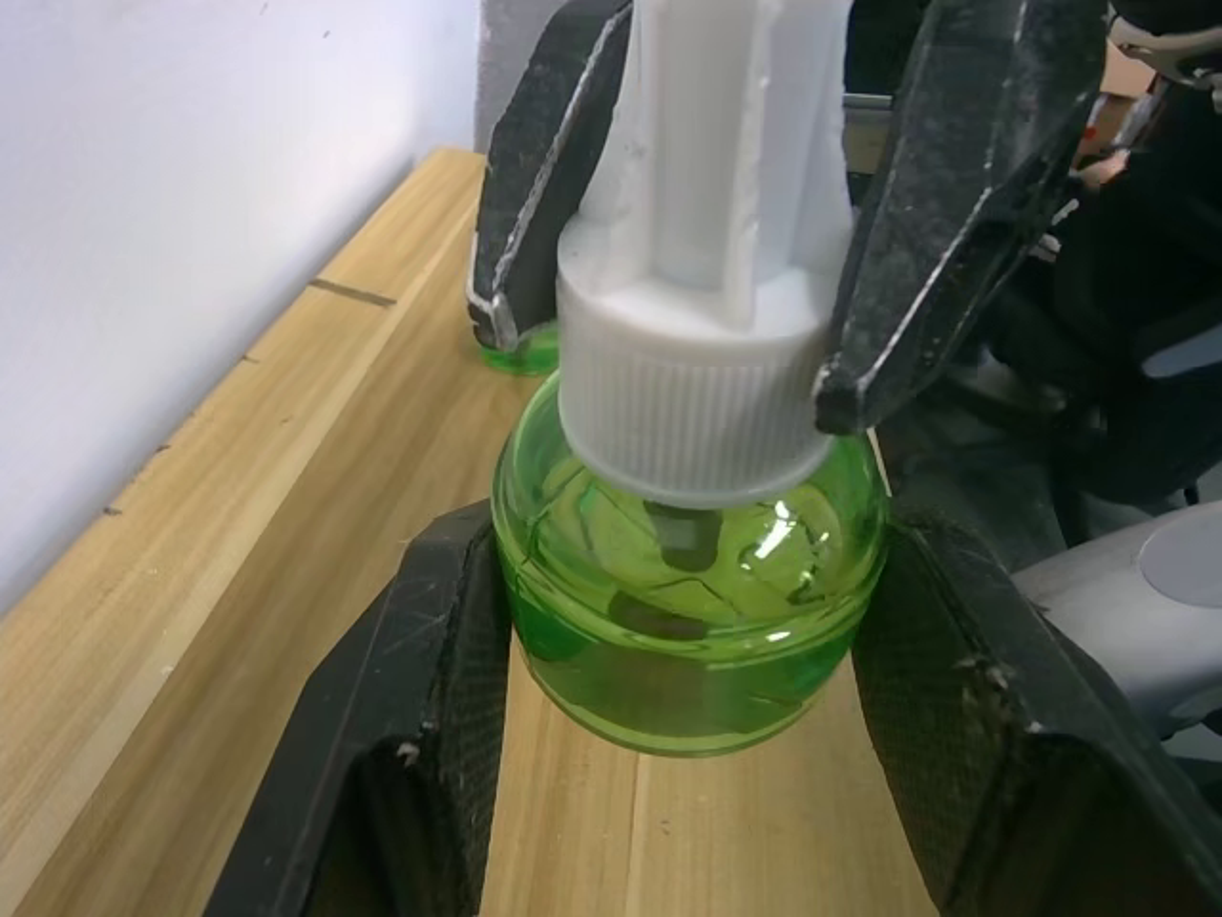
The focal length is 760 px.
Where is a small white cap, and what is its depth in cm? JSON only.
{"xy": [707, 243], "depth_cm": 5.5}
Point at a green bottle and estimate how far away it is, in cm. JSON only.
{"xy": [690, 535], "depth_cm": 6.7}
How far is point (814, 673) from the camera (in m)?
0.079
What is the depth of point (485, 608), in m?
0.076
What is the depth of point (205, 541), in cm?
26.5
